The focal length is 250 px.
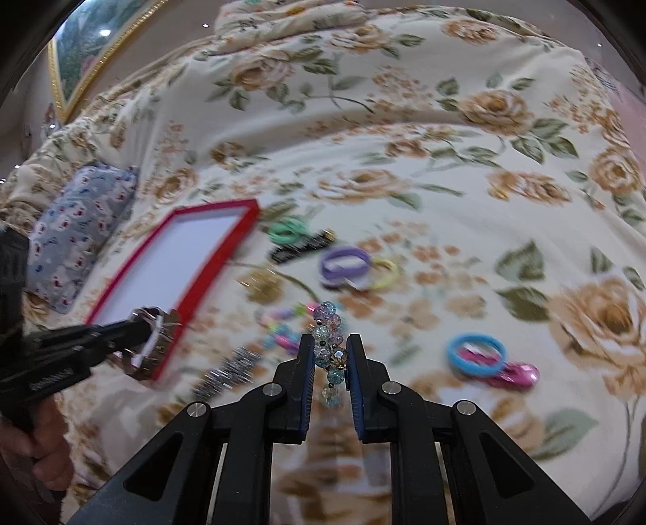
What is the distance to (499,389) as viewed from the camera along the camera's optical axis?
0.385 feet

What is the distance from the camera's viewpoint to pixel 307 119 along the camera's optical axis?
0.50 metres

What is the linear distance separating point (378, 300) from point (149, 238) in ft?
1.36

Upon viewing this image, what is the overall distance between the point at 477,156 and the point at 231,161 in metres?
0.57

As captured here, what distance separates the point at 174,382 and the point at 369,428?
198mm

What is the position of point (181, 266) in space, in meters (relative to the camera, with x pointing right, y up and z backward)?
(-0.213, 0.015, -0.316)

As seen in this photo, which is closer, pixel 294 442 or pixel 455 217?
pixel 294 442

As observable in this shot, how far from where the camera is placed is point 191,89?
45.8cm

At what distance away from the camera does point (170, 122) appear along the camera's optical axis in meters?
0.51

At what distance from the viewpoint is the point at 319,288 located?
0.754 feet

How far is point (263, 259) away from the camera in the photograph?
28.8cm

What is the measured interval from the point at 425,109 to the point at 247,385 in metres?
0.60

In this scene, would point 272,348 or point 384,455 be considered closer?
point 384,455

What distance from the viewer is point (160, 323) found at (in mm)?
135

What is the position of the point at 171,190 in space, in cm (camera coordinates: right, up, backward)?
(-45.0, 25.0, -58.2)

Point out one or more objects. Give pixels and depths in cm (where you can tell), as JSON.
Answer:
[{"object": "purple hair tie", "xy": [345, 263]}, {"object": "silver chain", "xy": [230, 372]}, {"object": "yellow hair tie", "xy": [386, 273]}, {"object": "pink clip", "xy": [517, 374], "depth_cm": 11.1}, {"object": "floral bedspread", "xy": [404, 121], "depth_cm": 46.6}, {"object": "blue hair tie", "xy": [477, 355]}]

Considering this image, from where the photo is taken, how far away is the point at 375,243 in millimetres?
256

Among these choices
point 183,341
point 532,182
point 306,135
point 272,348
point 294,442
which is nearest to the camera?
point 294,442
